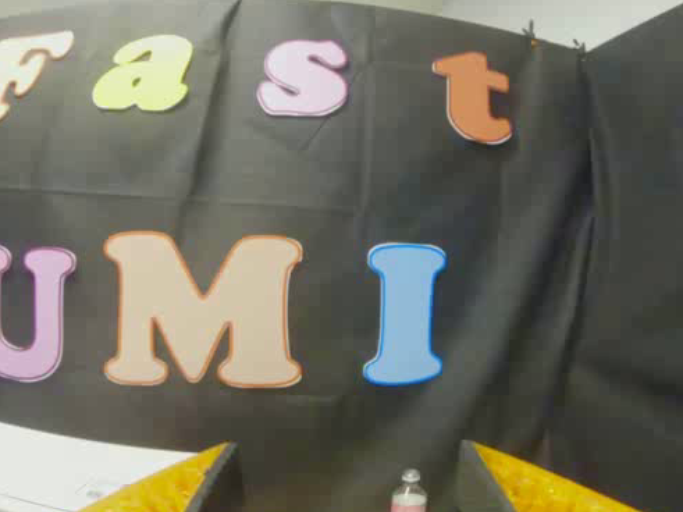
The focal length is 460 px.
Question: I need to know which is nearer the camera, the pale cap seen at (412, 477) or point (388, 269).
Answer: the pale cap seen at (412, 477)

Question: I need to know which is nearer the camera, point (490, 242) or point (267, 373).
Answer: point (267, 373)

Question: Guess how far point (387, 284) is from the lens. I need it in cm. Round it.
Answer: ~90 centimeters

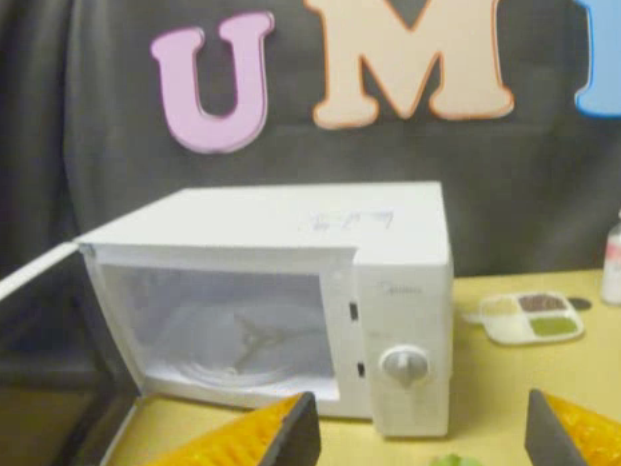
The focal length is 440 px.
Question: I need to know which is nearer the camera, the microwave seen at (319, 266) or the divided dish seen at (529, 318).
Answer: the microwave

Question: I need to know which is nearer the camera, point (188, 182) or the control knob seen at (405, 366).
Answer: the control knob seen at (405, 366)

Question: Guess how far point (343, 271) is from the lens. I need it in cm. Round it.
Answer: ~40 centimeters

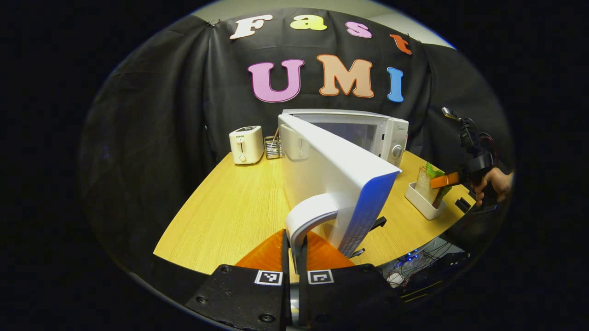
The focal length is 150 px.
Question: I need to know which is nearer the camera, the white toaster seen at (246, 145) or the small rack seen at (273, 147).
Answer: the white toaster

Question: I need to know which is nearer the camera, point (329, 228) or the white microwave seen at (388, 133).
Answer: point (329, 228)

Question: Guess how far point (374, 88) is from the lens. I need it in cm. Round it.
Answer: ~65 centimeters

